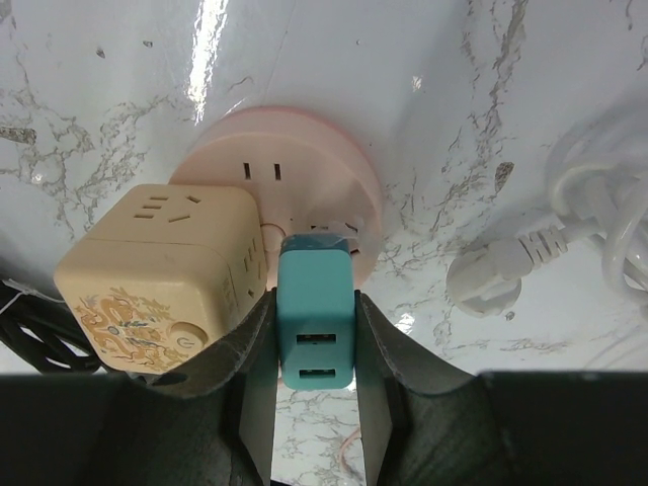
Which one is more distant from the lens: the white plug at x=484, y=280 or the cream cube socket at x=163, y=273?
white plug
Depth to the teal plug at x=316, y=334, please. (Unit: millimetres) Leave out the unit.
133
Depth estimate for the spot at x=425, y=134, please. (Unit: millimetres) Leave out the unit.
174
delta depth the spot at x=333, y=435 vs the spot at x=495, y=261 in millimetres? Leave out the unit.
162
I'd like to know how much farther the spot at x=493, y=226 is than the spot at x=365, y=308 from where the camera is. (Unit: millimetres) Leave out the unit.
77
